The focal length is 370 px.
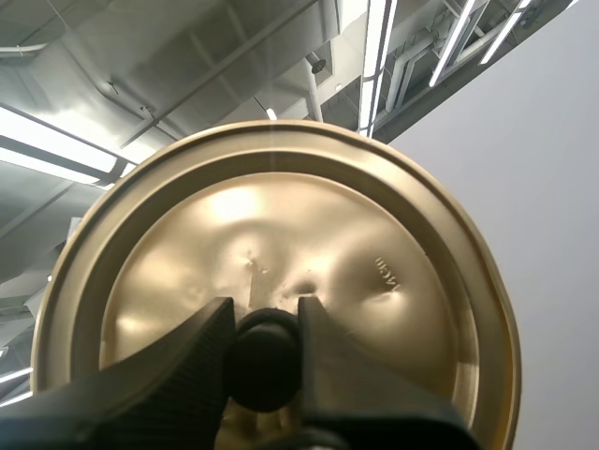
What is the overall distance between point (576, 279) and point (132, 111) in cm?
119.0

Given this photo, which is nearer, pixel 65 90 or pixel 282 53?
pixel 65 90

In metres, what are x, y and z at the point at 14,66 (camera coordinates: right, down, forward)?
(-0.728, -0.394, 0.901)

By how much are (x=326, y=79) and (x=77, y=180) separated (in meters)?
1.106

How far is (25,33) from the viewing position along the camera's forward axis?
85.2 cm

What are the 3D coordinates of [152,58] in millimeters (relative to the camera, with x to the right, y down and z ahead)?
(-433, -464, 1014)

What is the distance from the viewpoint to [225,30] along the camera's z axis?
1051 mm

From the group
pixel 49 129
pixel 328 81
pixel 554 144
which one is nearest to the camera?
pixel 554 144

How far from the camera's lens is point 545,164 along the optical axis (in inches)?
12.44

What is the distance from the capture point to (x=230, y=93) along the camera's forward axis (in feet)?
4.176

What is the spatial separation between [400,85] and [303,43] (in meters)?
0.868

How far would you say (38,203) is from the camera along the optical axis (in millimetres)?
1255

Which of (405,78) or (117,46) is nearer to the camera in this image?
(117,46)

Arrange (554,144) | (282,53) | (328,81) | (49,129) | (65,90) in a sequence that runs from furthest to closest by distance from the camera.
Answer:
(328,81)
(282,53)
(65,90)
(49,129)
(554,144)

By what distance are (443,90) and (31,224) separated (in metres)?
2.122

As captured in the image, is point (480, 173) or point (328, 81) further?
point (328, 81)

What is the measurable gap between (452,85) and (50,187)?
6.724 feet

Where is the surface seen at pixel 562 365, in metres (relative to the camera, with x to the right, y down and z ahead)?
(0.200, 0.110, 0.282)

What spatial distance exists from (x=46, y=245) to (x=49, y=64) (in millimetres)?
837

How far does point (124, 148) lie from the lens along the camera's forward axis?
1.217 meters

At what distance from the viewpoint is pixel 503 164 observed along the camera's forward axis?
0.323 metres

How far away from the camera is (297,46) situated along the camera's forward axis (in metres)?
1.245

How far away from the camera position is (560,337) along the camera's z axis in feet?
0.937
